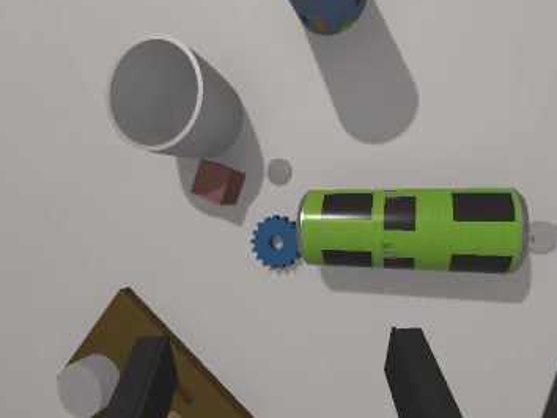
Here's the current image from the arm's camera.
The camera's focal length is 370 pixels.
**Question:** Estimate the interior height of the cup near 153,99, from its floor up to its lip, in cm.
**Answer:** 6.7 cm.

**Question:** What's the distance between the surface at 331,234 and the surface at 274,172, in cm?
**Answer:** 8.8 cm.

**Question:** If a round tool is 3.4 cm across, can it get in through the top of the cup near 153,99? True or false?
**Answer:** True.

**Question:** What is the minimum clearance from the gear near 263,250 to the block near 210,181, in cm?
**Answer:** 2.7 cm.

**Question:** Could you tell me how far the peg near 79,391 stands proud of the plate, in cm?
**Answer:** 2.3 cm.

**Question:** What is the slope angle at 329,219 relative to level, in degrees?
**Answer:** 15 deg.

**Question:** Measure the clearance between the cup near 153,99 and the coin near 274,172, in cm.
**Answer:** 3.5 cm.

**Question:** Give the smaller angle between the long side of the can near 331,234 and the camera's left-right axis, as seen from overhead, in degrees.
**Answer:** 0 deg.

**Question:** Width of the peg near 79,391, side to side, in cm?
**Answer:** 4.9 cm.

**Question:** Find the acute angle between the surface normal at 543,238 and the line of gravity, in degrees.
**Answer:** 1 deg.

